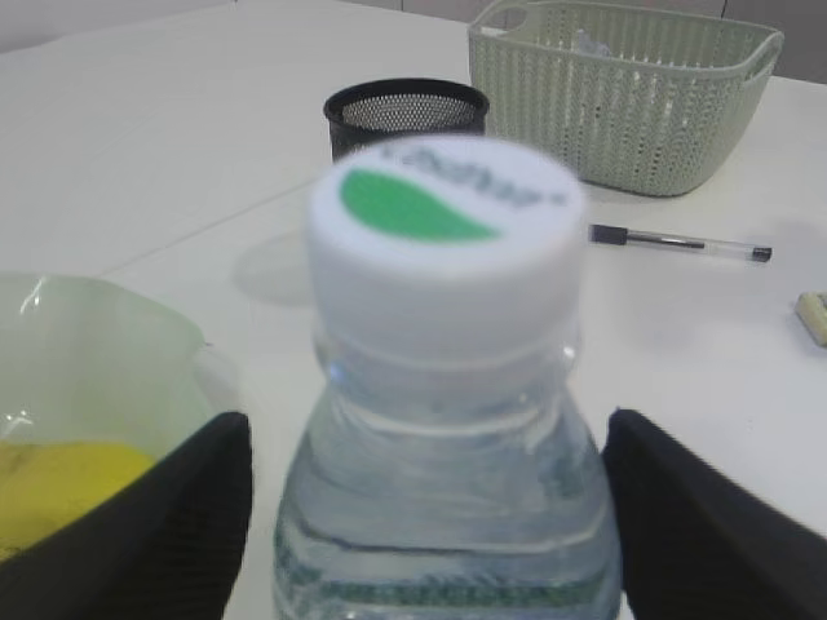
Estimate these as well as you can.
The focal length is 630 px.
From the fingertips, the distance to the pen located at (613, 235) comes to 31.4 centimeters.
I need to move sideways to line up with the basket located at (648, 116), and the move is 14.8 centimeters right.
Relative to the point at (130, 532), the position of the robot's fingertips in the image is higher.
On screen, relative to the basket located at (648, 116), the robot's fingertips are lower.
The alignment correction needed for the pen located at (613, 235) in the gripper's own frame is 12.1 centimeters right and 4.1 centimeters down.
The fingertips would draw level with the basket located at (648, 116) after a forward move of 33.0 centimeters.
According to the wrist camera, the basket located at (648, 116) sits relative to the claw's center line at 2.7 centimeters up.
